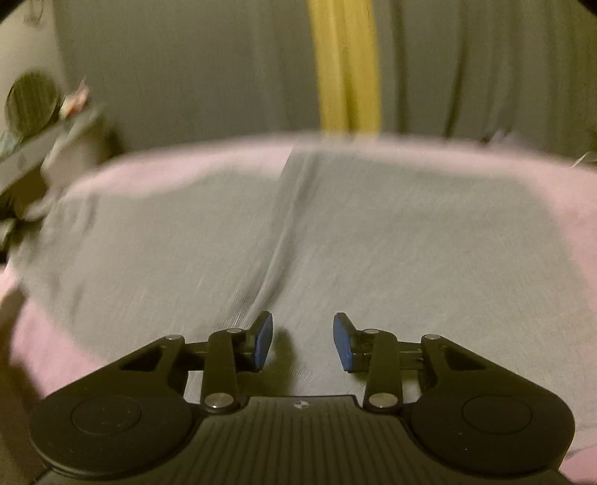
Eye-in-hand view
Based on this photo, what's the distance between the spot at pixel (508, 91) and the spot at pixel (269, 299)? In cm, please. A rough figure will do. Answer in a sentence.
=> The segment joining the spot at pixel (508, 91) and the spot at pixel (269, 299) has a length of 135 cm.
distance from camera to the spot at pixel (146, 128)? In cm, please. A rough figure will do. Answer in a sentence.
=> The distance between the lens and the spot at pixel (146, 128) is 126 cm.
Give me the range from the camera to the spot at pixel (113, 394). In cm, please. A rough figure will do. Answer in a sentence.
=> The depth of the spot at pixel (113, 394) is 5 cm.
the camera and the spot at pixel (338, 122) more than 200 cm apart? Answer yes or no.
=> No.
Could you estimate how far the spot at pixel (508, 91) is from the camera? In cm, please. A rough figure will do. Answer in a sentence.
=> The spot at pixel (508, 91) sits 83 cm from the camera.
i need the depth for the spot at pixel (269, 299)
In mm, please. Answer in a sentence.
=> The estimated depth of the spot at pixel (269, 299) from the camera is 206 mm.
